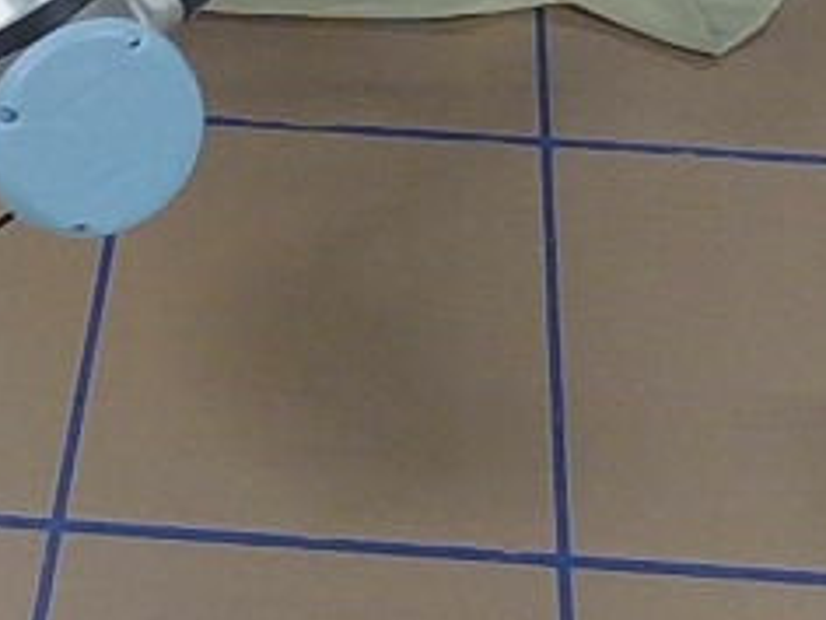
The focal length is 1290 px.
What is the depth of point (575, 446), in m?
1.06
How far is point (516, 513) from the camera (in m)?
1.03
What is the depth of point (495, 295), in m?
1.14
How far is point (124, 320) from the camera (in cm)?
112.5
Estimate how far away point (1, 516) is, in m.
1.02
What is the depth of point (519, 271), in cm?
115.4
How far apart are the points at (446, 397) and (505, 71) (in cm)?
36.2
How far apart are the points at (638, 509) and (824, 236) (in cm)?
33.0
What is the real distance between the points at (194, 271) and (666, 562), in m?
0.46
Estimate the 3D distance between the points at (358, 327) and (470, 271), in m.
0.12
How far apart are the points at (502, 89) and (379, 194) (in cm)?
17.6
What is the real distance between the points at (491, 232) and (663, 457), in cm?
24.8
